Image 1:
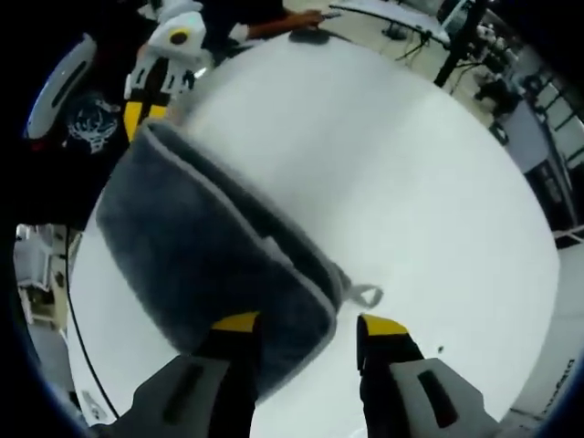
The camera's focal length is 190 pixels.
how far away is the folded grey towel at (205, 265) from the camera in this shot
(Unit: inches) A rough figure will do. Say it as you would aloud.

Six inches.

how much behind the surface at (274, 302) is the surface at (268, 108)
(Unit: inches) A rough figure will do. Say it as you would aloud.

Three inches.

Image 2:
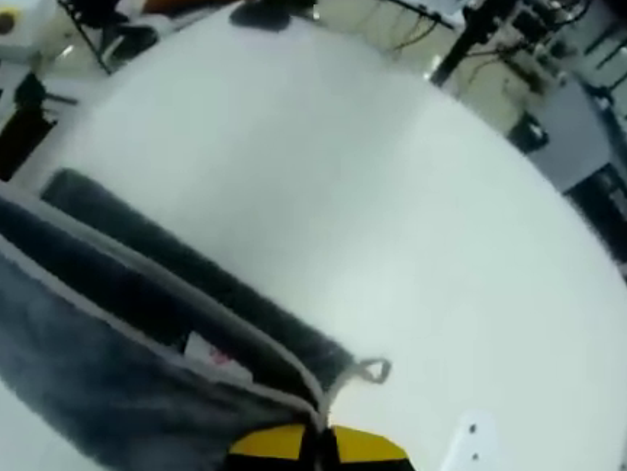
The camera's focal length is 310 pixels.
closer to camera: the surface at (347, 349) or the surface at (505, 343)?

The surface at (347, 349).

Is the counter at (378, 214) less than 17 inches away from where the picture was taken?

Yes.

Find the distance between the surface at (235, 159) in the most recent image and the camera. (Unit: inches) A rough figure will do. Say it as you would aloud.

Eleven inches.

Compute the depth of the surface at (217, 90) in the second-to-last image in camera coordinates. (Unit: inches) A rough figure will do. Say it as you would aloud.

Ten inches.

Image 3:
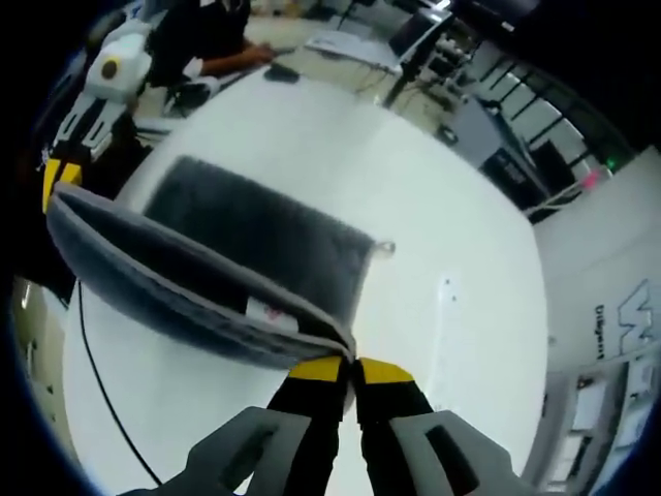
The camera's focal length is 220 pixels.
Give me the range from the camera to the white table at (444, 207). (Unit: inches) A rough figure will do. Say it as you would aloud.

Seventeen inches.

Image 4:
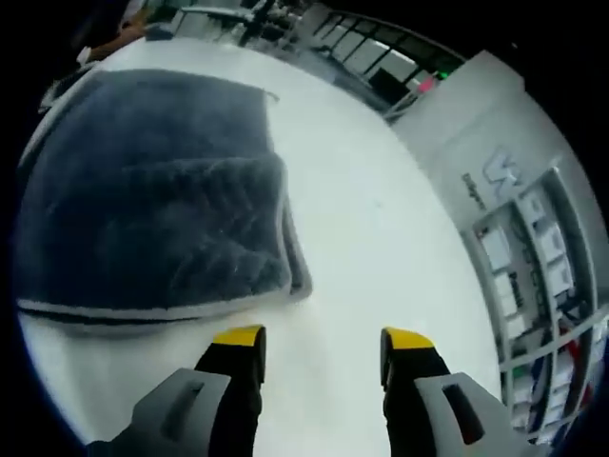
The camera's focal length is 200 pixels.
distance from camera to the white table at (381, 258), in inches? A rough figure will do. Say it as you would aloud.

Ten inches.

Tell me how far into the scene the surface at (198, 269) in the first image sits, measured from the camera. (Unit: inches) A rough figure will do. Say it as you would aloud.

Six inches.

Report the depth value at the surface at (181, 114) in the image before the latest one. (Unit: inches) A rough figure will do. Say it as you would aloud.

Fifteen inches.

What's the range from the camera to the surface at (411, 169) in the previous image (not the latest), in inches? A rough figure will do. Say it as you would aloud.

Seventeen inches.

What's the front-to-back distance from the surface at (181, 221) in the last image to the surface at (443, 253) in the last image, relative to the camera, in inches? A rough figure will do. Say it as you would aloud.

Twelve inches.

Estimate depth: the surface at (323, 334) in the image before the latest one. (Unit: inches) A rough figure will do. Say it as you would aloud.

Five inches.

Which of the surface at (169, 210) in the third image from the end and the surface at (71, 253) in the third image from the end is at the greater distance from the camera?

The surface at (169, 210) in the third image from the end.

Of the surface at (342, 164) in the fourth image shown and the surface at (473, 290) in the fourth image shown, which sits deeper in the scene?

The surface at (473, 290) in the fourth image shown.

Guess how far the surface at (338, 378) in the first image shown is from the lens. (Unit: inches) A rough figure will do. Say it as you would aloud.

Six inches.

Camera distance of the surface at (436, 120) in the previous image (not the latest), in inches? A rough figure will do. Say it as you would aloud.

Ninety-five inches.

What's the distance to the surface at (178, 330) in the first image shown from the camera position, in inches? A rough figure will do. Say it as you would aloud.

Six inches.

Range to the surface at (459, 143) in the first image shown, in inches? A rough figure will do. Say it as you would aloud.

Nine inches.

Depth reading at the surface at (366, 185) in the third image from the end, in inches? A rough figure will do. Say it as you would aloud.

Twelve inches.

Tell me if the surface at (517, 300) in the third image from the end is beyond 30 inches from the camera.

No.

